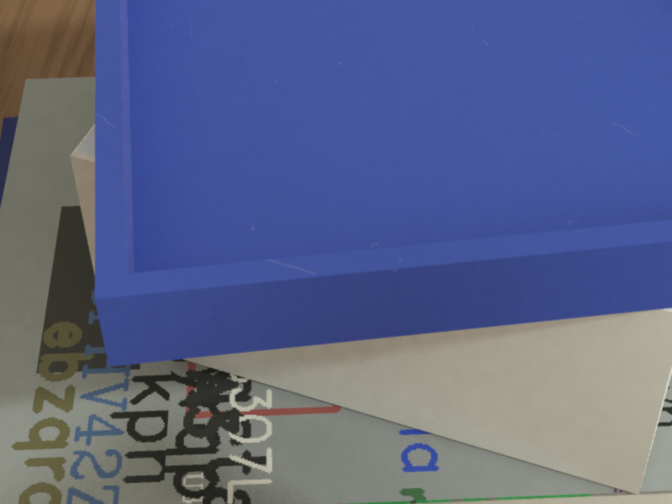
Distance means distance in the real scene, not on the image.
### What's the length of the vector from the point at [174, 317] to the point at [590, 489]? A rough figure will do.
10 cm

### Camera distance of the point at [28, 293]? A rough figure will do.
32 cm

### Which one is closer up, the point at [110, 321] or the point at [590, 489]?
the point at [110, 321]

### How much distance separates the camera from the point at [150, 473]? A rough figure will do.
28 cm

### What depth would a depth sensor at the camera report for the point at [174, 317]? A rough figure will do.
22 cm

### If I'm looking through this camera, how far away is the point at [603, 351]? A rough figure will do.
25 cm

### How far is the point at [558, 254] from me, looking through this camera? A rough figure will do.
22 cm

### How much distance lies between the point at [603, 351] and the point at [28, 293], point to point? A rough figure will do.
14 cm

